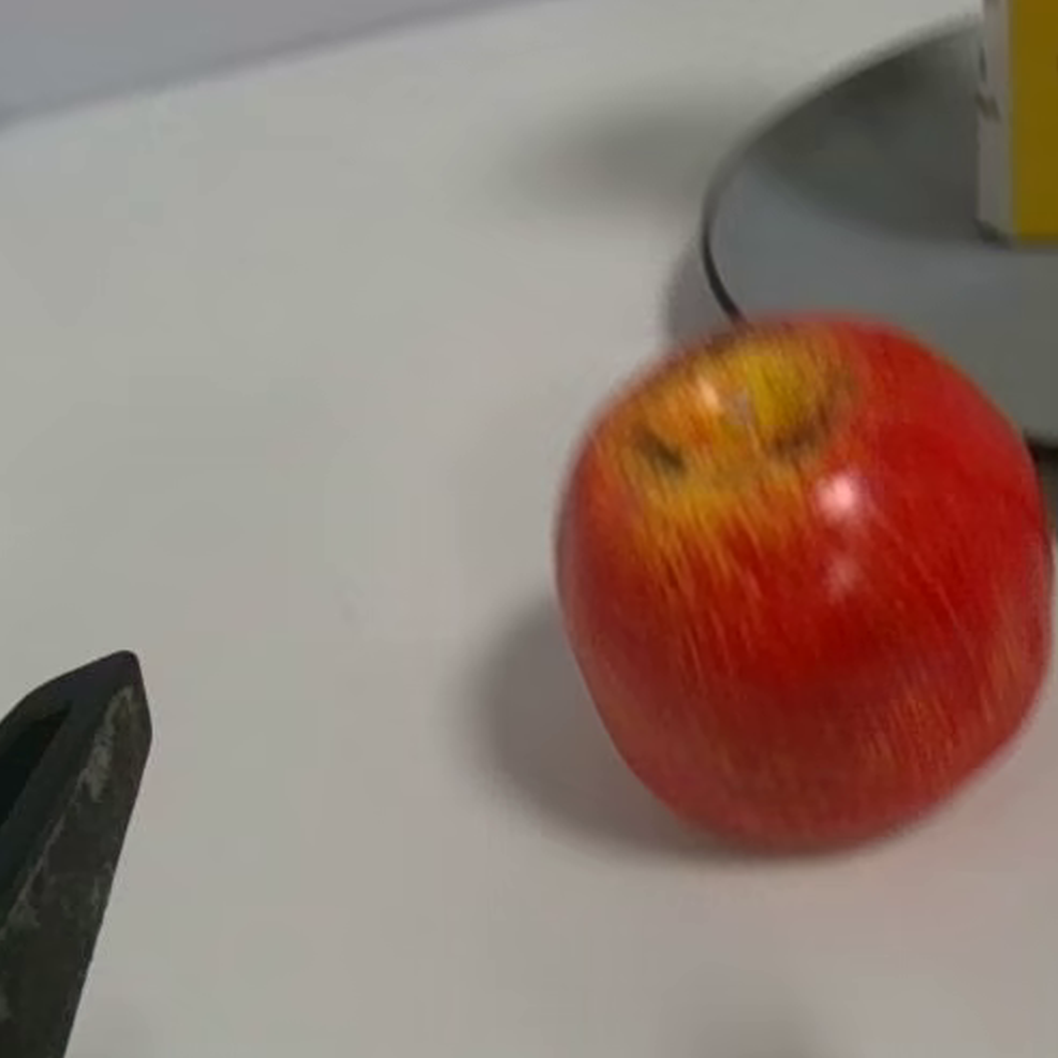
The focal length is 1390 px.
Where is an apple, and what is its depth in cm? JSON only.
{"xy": [803, 509], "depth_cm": 18.8}
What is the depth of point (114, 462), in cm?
36.5
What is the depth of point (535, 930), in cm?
23.1
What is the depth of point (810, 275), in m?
0.332
